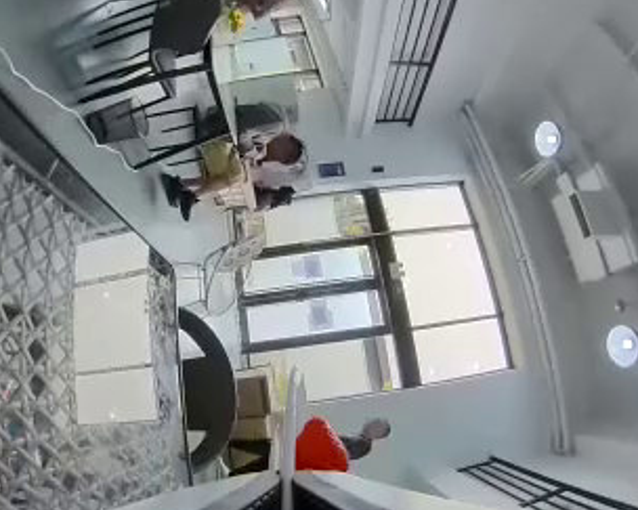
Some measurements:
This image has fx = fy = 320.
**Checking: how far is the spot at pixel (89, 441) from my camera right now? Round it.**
1ft.

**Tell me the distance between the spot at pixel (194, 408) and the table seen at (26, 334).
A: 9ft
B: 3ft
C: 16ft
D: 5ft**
B

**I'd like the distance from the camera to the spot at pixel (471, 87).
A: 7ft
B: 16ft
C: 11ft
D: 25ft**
B

